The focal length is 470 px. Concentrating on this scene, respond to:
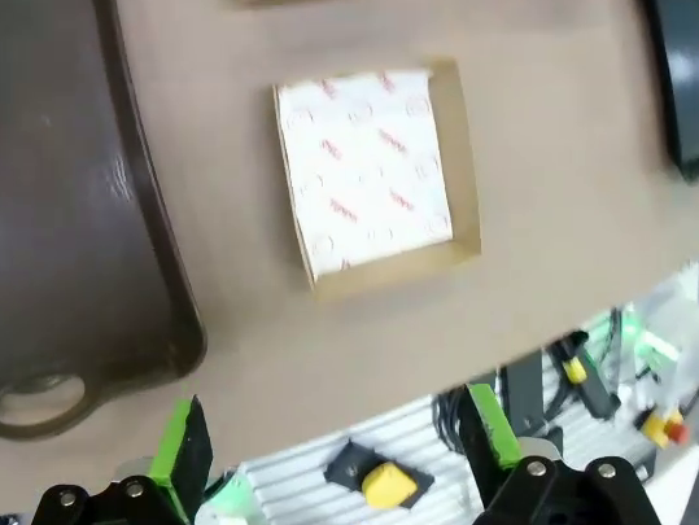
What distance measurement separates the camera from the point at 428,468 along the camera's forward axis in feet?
1.968

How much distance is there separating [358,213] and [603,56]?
0.287 metres

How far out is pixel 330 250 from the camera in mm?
336

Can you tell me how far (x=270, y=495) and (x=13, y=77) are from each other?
0.520 metres

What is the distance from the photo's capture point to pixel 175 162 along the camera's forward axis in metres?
0.290

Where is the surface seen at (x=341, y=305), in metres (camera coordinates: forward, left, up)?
(0.348, 0.006, -0.032)

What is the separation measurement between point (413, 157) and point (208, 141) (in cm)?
14.7

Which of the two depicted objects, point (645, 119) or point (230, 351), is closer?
point (230, 351)

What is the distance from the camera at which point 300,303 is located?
0.338 metres

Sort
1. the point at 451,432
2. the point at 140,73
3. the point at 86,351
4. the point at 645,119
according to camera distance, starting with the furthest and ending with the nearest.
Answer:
the point at 451,432 → the point at 645,119 → the point at 86,351 → the point at 140,73

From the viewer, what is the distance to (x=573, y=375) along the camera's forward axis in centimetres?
61.0

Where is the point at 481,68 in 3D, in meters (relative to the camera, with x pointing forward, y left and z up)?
(0.338, -0.104, 0.152)

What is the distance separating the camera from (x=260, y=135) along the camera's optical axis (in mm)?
302

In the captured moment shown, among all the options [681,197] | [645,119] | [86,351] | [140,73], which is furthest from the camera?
[681,197]

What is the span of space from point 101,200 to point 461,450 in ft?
1.774

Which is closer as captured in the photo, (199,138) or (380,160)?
(199,138)

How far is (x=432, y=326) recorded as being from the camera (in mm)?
377

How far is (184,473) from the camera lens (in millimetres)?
111

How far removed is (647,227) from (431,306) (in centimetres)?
27.5

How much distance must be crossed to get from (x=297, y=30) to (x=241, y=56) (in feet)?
0.139

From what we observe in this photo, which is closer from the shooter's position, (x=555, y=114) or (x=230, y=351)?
(x=230, y=351)

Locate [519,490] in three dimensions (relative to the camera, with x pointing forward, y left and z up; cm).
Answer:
(8.9, -3.7, -4.9)

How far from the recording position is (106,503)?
0.090m
